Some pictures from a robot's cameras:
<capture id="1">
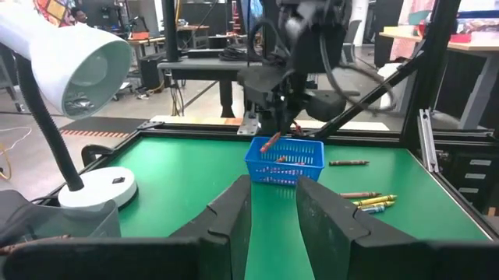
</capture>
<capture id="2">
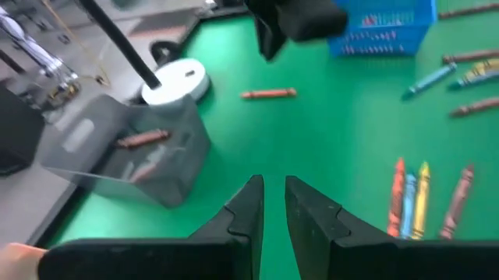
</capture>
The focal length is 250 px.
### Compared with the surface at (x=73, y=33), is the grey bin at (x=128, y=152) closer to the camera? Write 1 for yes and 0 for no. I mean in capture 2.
1

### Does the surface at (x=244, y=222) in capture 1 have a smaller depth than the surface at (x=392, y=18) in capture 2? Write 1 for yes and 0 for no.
1

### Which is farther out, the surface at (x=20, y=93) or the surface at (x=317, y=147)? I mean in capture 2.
The surface at (x=20, y=93).

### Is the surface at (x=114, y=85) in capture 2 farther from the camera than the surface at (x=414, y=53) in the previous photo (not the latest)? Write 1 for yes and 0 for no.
1

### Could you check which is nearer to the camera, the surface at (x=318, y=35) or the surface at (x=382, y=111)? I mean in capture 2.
The surface at (x=318, y=35).

